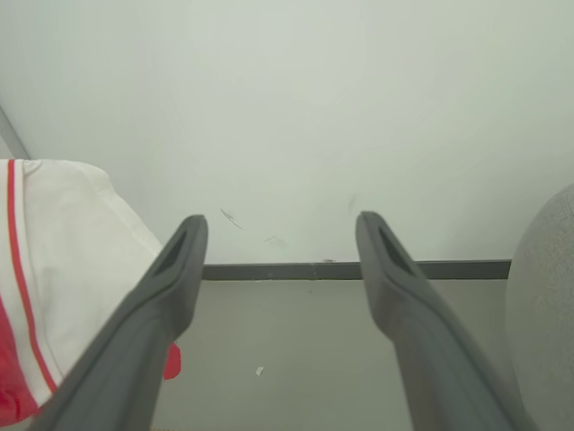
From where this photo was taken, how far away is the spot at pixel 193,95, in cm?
65.6 centimeters
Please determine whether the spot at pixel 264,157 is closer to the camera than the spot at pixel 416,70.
No
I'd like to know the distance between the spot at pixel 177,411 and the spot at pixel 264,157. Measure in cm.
46.9 centimeters
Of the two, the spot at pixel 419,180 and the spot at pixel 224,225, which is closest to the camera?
The spot at pixel 419,180
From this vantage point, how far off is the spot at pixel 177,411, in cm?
63.5 centimeters
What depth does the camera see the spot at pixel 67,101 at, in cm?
71.7 centimeters
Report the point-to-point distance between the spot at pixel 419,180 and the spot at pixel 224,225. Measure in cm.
39.8 centimeters
